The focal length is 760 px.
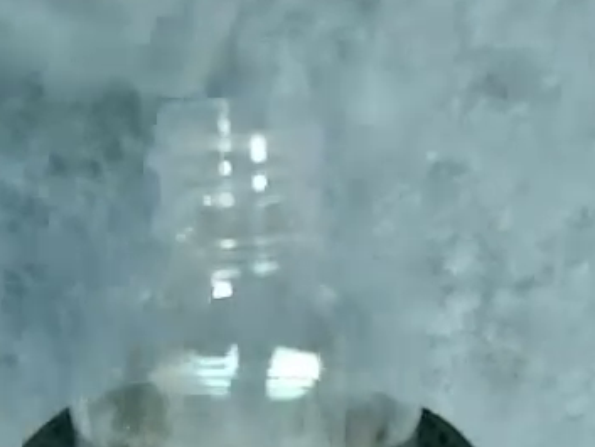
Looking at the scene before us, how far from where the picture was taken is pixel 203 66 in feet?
0.355

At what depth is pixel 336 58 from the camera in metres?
0.108

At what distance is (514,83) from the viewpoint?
11.0 centimetres

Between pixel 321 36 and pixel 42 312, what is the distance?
0.061 metres

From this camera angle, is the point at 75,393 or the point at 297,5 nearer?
the point at 297,5

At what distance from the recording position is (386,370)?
0.120m

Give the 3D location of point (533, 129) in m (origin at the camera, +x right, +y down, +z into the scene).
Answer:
(0.034, -0.014, 0.112)

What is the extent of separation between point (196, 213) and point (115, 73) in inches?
0.89

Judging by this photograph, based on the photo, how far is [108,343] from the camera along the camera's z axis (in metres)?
0.118

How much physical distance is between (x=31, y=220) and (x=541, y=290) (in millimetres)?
80

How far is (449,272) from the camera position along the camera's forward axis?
120 millimetres

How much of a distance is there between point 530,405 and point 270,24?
0.076 metres

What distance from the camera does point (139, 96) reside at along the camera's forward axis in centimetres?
11.0

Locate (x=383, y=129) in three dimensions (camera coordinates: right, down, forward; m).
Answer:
(0.013, -0.014, 0.112)

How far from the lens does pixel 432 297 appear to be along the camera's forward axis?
0.398 ft

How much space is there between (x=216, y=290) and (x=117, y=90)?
3.2cm

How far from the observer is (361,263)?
11.8cm

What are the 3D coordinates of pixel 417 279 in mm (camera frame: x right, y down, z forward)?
(19, 9, 120)

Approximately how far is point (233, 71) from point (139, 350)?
4.4 cm
